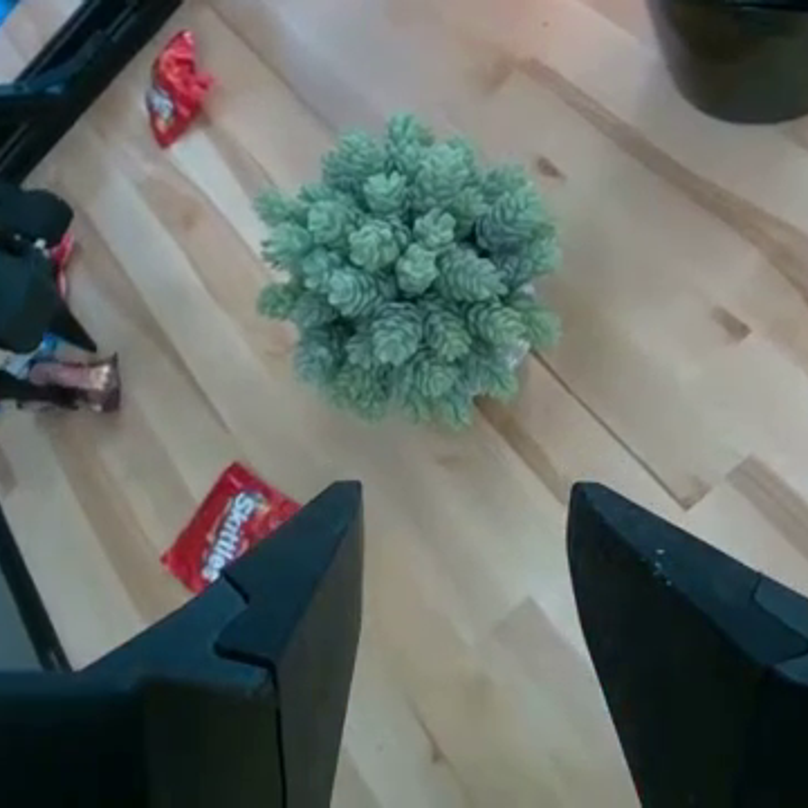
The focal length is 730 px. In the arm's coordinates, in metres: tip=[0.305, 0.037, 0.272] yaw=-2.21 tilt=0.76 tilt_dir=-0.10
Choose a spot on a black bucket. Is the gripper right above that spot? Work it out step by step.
Black bucket: pixel (766, 57)
Where the gripper would land: (694, 579)
Gap right in the image ≈ 0.060 m
Gap up in the image ≈ 0.226 m
Image right, in the arm's axes = (cos(yaw), sin(yaw)) = (cos(-2.21), sin(-2.21)) = (-0.597, -0.803)
Image up, in the arm's axes = (-sin(yaw), cos(yaw)) = (0.803, -0.597)
Move = gap right * image right + gap up * image up = 0.060 * (-0.597, -0.803) + 0.226 * (0.803, -0.597) = (0.146, -0.183) m
New position = tip + move = (0.305, 0.037) + (0.146, -0.183) = (0.451, -0.146) m
Length of the move = sqrt(0.146^2 + (-0.183)^2) = 0.234 m
Lined up (within 0.02 m)? 0.234 >= 0.02, so no
